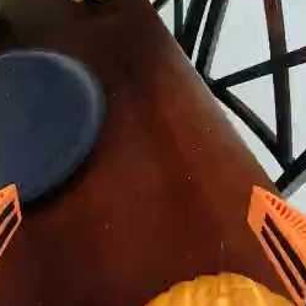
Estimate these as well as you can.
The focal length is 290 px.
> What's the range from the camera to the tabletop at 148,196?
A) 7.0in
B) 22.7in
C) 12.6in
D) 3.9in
C) 12.6in
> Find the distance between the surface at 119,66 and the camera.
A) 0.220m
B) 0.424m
B) 0.424m
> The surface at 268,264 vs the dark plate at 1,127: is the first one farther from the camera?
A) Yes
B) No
B) No
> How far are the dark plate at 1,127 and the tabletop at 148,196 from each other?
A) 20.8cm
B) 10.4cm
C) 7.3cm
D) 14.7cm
A) 20.8cm
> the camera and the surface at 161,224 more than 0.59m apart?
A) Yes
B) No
B) No
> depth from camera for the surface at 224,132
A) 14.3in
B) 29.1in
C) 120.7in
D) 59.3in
A) 14.3in
